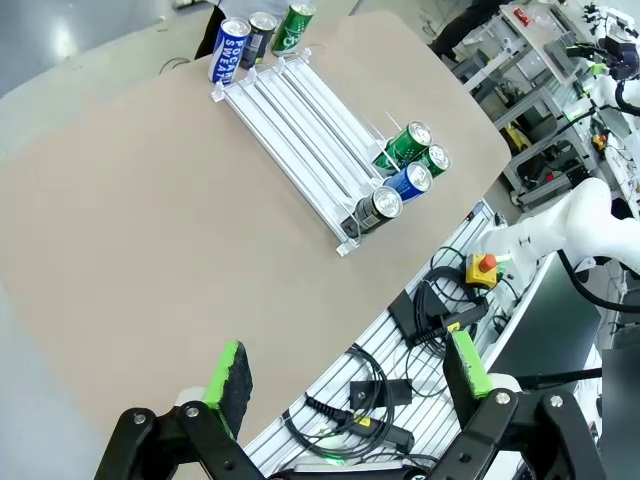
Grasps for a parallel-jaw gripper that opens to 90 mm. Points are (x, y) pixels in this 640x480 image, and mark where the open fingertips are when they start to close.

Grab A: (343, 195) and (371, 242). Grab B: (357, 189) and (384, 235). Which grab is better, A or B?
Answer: B

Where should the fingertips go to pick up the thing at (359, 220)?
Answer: [[370, 189], [383, 230]]

